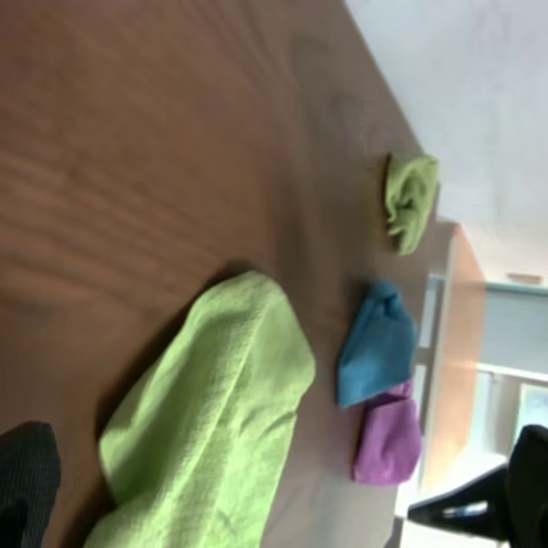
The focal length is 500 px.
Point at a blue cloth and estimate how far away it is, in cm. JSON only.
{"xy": [382, 343], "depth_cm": 63.4}
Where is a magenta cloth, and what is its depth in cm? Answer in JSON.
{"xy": [388, 454], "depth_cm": 75.2}
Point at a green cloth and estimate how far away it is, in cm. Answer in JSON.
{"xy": [413, 177], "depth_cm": 73.8}
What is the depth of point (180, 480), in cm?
30.3
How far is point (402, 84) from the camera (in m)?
0.704
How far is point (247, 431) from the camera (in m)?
0.422
